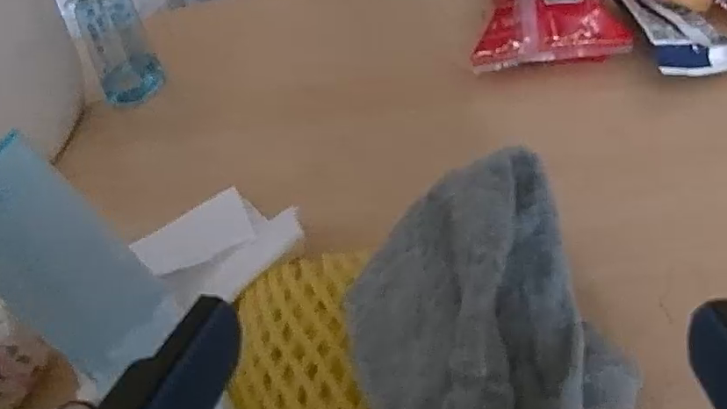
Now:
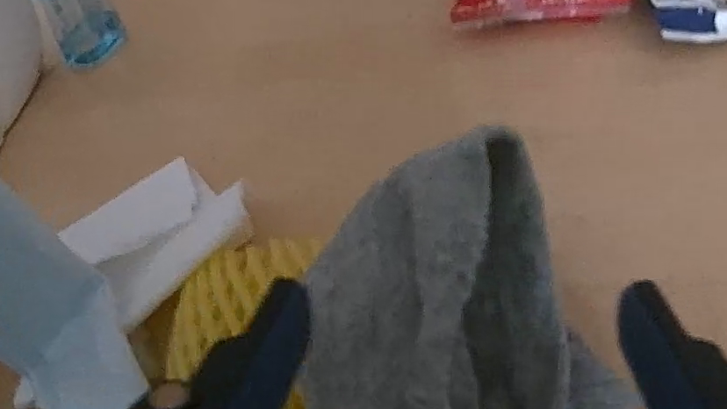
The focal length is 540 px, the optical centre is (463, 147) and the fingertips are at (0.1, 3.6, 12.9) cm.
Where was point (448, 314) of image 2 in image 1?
[484, 295]
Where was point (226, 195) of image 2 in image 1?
[280, 218]
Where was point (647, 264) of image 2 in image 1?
[651, 263]
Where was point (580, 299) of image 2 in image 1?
[594, 294]
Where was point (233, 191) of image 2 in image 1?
[286, 215]
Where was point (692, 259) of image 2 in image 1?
[692, 256]
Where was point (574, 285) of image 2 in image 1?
[588, 282]
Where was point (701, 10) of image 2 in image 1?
[695, 47]
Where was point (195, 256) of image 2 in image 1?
[255, 268]
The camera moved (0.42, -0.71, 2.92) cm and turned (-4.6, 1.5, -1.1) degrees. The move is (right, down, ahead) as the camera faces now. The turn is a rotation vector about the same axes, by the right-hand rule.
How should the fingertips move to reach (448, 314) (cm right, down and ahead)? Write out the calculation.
Match in image 1: (484, 295)
Lens distortion: small
Corrected for the turn = (484, 295) rotated by (4.6, -1.5, 1.1) degrees = (467, 249)
Disparity in y = 249 - 314 = -65 px
Pixels from centre = 249 - 147 = 102 px
Depth = (focal length * move down - pixels from centre * move ahead) / disparity = (540 * (-0.71) - 102 * 2.92) / (-65) = (-383.4 - 297.84) / (-65) = -681.24 / (-65) = 10.5 cm
Right of the camera: about -0.3 cm
Down from the camera: about 3.4 cm
Offset = (right, down, depth) - fingertips = (-0.3, 3.4, 10.5) - (0.1, 3.6, 12.9) = (-0.4, -0.2, -2.4) cm
Between the fingers? yes
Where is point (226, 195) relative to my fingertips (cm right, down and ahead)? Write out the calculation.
Match in image 1: (280, 218)
Lens distortion: too large to triangulate
Estimated depth: about 17.5 cm
Right of the camera: about -8.2 cm
Down from the camera: about 1.7 cm
Offset = (right, down, depth) - fingertips = (-8.2, 1.7, 17.5) - (0.1, 3.6, 12.9) = (-8.3, -1.9, 4.6) cm
Between the fingers? no
